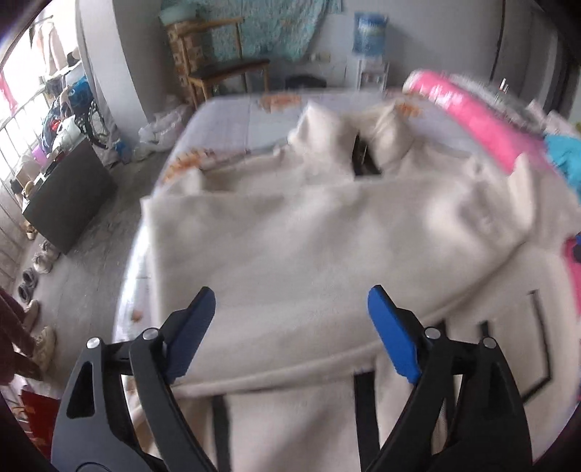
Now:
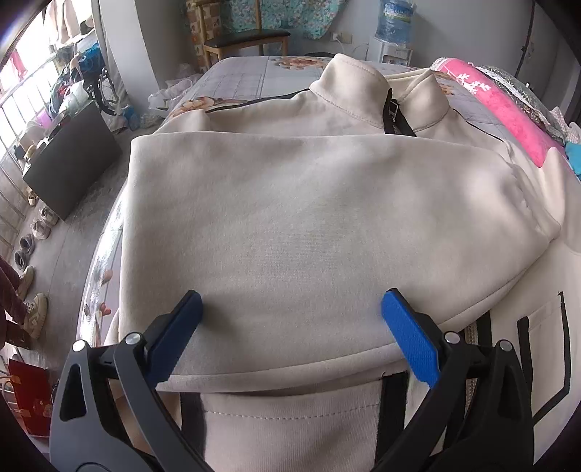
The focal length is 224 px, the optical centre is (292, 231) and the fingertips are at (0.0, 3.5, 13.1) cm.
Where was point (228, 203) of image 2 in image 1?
[230, 253]
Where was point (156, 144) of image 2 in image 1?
[165, 207]
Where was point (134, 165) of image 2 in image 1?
[149, 225]
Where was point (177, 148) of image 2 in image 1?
[184, 209]
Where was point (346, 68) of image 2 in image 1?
[317, 121]
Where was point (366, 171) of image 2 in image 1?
[336, 217]
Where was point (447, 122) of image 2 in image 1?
[413, 153]
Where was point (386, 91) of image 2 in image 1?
[354, 137]
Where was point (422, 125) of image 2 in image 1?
[389, 161]
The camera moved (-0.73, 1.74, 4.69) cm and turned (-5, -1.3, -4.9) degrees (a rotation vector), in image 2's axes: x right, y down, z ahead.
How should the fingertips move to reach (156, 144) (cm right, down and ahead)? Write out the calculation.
In image 1: (165, 207)
Lens distortion: too large to triangulate
Depth ≈ 14.5 cm
Right of the camera ≈ -10.9 cm
Down from the camera ≈ -6.9 cm
From the fingertips = (right, down, depth) - fingertips = (-10.9, -6.9, 14.5) - (0.0, 3.5, 13.1) = (-10.9, -10.4, 1.4) cm
Between the fingers? no
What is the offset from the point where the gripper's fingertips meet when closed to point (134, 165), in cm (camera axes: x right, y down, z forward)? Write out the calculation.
In image 1: (149, 225)
Lens distortion: too large to triangulate
Depth ≈ 13.6 cm
Right of the camera ≈ -12.3 cm
Down from the camera ≈ -5.1 cm
From the fingertips = (right, down, depth) - fingertips = (-12.3, -5.1, 13.6) - (0.0, 3.5, 13.1) = (-12.3, -8.6, 0.5) cm
Between the fingers? no
